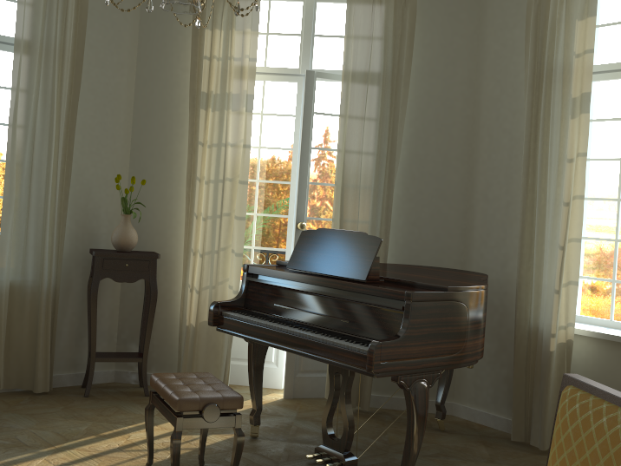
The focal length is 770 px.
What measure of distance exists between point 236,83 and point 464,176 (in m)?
1.97

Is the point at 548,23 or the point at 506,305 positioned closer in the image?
the point at 548,23

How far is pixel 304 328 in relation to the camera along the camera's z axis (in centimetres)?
447

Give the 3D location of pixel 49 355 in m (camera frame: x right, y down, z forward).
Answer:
(-1.99, 0.93, 5.84)

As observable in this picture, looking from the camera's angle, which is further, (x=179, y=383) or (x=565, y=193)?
(x=565, y=193)

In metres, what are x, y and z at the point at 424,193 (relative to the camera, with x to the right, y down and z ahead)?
(0.92, -0.32, 6.22)

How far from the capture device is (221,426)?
3.98 metres

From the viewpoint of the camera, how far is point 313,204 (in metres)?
6.36

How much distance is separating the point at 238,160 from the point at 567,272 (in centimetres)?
264

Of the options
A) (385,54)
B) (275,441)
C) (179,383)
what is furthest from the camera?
(385,54)

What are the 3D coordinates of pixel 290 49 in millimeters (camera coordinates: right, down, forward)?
(-169, -1590, 6590)

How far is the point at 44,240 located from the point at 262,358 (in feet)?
6.34

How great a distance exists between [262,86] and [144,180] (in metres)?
1.37

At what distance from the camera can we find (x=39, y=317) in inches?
227

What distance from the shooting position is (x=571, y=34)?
5351mm

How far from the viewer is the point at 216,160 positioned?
20.2 ft

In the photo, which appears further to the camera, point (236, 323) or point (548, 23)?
point (548, 23)

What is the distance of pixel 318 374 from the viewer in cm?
644

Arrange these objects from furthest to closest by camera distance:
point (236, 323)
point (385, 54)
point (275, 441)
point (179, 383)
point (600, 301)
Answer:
point (385, 54) → point (600, 301) → point (275, 441) → point (236, 323) → point (179, 383)

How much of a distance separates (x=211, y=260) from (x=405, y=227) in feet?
5.21

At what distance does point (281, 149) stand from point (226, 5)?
4.23 ft

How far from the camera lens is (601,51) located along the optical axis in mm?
5705

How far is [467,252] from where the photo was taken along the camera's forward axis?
6179 millimetres
